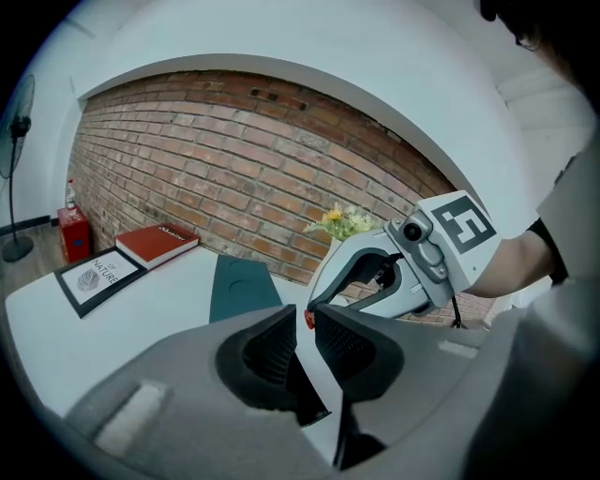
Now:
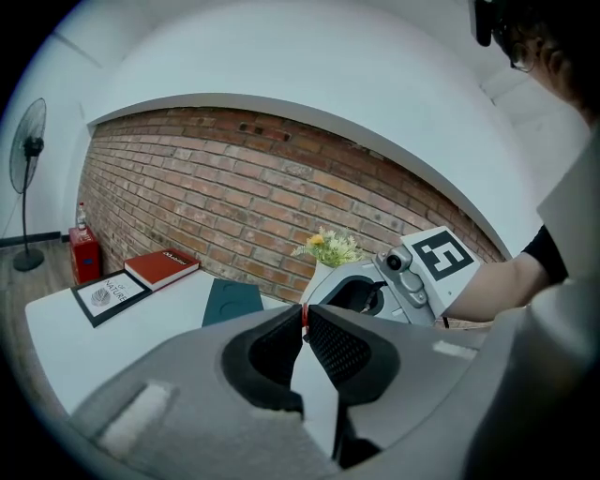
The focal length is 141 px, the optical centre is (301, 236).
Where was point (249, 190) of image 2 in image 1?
[259, 159]
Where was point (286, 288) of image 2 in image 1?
[294, 267]
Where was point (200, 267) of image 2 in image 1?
[199, 243]
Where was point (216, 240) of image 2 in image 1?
[218, 213]
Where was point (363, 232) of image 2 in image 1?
[375, 212]
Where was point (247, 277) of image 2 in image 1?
[252, 254]
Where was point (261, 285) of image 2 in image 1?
[267, 263]
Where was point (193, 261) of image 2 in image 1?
[192, 236]
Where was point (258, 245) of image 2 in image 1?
[266, 219]
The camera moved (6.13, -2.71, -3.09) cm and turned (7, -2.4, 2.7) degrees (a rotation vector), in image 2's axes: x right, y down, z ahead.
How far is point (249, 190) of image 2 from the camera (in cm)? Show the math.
In image 1: (259, 159)
Lens distortion: too large to triangulate
Depth ≈ 51.0 cm
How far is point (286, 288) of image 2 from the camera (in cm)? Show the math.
In image 1: (294, 267)
Lens distortion: small
Without the rotation = (294, 267) rotated by (-7, 2.4, -2.7) degrees = (302, 286)
Parallax in x = 302 - 286 = 16 px
Pixels from centre = 302 - 301 = 1 px
Depth = (focal length × move right - pixels from centre × move ahead) / parallax = (141 × 6.13 - 1 × (-3.09)) / 16 = (864.33 - (-3.09)) / 16 = 867.42 / 16 = 54.2 cm
